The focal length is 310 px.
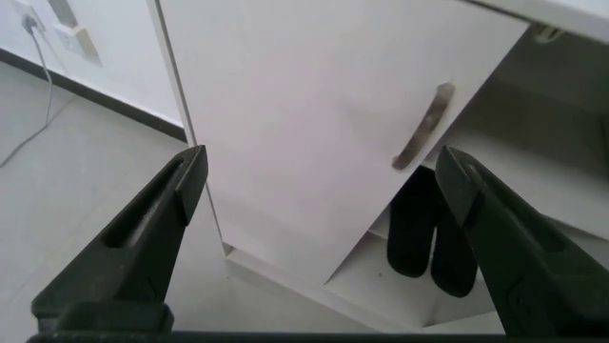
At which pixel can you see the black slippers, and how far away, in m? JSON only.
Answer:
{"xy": [431, 226], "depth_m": 0.583}

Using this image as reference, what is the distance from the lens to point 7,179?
3.066ft

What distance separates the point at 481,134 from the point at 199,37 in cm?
38.8

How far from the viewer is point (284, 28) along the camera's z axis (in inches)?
9.27

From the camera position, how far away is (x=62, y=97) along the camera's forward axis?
1.084 m

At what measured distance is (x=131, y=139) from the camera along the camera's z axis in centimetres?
103.0

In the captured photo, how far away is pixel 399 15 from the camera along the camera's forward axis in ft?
0.654

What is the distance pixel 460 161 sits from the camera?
4.27 inches

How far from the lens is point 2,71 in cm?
111.2

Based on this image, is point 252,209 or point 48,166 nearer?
point 252,209

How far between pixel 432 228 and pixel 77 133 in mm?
1118

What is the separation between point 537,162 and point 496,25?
0.331m

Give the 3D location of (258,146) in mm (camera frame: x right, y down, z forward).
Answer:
(-54, -27, 370)

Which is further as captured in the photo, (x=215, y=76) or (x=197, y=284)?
(x=197, y=284)

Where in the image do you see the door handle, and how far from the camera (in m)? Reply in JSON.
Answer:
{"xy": [424, 124], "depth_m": 0.246}

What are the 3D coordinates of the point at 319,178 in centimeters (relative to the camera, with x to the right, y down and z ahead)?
(1.9, 1.2, 37.3)

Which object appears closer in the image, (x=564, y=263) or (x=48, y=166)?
(x=564, y=263)

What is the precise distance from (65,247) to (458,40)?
105.8cm

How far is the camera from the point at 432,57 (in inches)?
8.33
